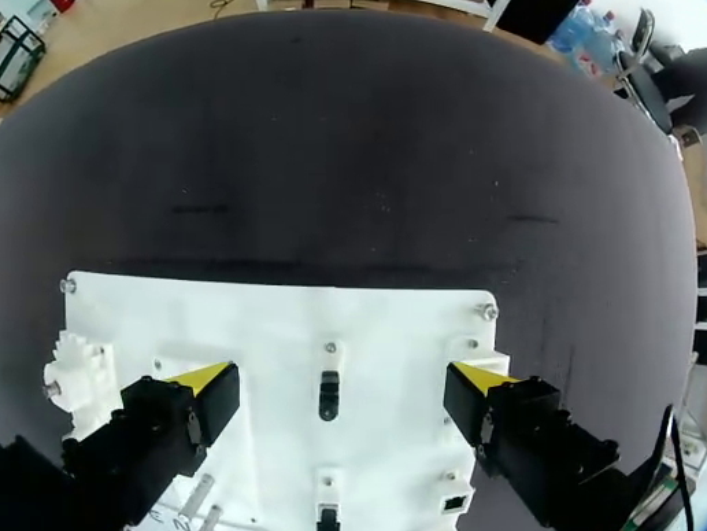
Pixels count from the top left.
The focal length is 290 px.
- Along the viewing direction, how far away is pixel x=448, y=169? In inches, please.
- 6.4 inches
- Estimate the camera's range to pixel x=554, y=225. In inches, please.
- 6.5 inches
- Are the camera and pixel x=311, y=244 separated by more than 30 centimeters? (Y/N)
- N
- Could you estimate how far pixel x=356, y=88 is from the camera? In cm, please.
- 16.2 centimeters
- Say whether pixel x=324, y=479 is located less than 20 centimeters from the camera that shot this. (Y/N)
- Y
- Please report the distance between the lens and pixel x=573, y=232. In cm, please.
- 16.5 centimeters
